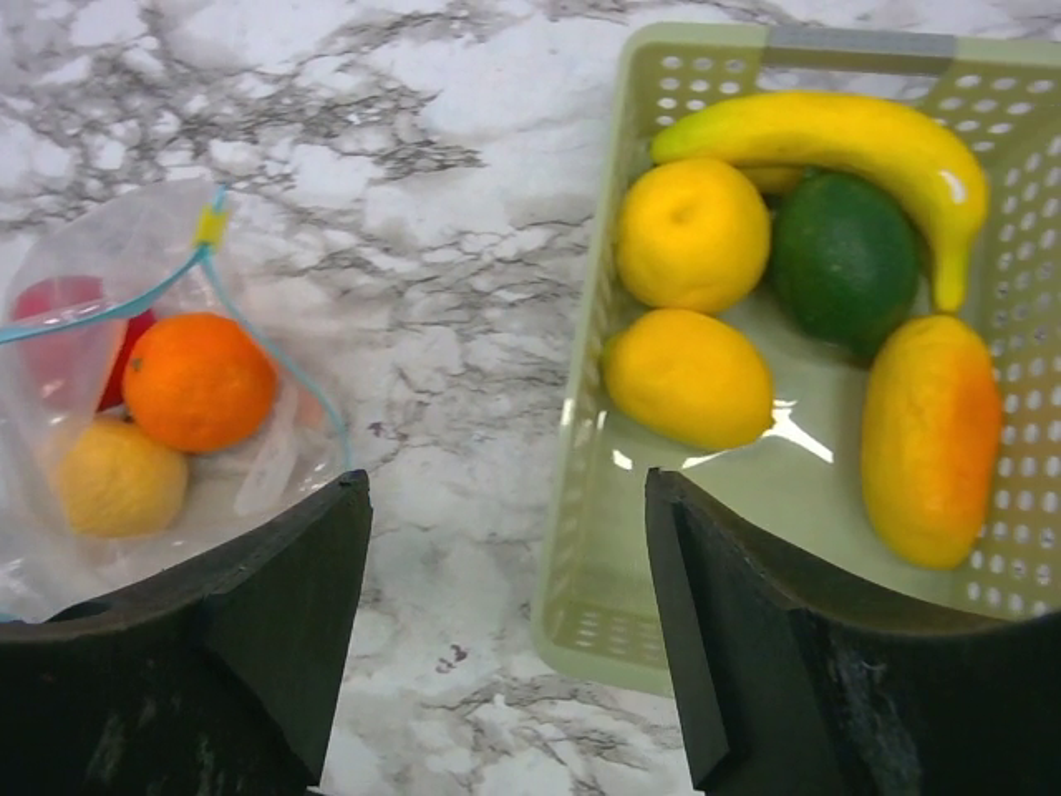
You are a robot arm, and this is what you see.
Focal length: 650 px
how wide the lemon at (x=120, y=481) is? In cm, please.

6.2 cm or so.

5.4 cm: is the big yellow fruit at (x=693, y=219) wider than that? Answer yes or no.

yes

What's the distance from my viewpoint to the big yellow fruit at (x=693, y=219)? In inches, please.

The camera is 11.6 in from the big yellow fruit at (x=693, y=219).

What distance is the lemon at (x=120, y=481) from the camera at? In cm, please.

Close to 33.0 cm.

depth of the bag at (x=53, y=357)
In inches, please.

Somewhere near 13.0 in.

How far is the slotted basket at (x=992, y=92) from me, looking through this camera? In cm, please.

29.4 cm or so.

